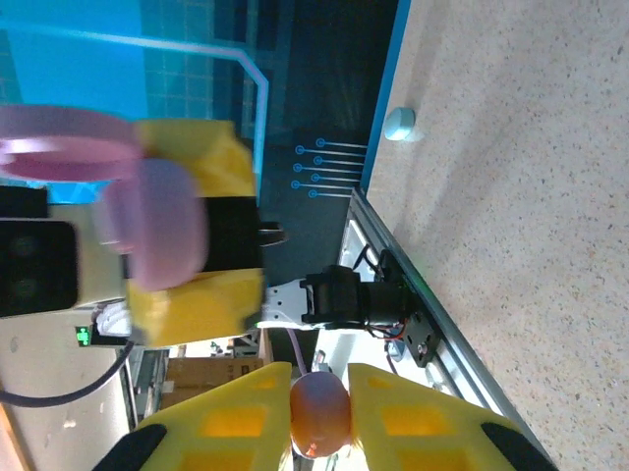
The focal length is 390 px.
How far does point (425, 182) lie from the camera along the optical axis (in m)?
0.530

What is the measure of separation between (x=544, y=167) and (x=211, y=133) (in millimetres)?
306

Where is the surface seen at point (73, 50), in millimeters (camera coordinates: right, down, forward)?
(-384, -299, 602)

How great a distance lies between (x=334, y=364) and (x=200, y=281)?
0.826m

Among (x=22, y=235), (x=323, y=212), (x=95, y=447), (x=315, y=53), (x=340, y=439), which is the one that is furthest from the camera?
(x=95, y=447)

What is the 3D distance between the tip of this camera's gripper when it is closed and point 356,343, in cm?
70.1

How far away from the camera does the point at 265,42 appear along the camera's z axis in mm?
647

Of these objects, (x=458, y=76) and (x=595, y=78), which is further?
(x=458, y=76)

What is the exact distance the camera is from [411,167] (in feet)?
1.869

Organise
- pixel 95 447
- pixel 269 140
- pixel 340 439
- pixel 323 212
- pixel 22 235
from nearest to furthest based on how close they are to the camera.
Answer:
1. pixel 340 439
2. pixel 22 235
3. pixel 269 140
4. pixel 323 212
5. pixel 95 447

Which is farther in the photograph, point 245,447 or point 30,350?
point 30,350

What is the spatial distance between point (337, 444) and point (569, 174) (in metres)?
0.314

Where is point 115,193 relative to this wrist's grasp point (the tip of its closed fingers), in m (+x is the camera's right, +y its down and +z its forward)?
(-0.055, -0.047, 0.010)

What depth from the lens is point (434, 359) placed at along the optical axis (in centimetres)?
48.9

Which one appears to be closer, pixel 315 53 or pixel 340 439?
pixel 340 439

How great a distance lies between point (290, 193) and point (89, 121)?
0.708m

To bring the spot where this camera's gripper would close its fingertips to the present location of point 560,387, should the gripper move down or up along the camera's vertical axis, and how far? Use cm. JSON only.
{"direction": "down", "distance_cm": 8.5}

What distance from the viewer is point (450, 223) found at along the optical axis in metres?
0.466

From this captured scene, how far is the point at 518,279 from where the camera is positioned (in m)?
0.357

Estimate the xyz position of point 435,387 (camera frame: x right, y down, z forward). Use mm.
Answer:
(149, 183, 474)

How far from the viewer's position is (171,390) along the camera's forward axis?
1960 millimetres

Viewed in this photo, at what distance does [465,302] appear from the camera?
433 millimetres

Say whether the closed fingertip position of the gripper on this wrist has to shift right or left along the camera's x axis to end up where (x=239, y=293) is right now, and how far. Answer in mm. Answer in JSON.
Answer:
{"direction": "left", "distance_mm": 28}

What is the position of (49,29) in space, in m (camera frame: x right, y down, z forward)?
(-0.407, -0.321, 0.582)

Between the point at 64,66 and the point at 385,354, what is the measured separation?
0.697 m

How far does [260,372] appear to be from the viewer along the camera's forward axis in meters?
0.083

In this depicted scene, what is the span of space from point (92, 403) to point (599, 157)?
5.757 metres
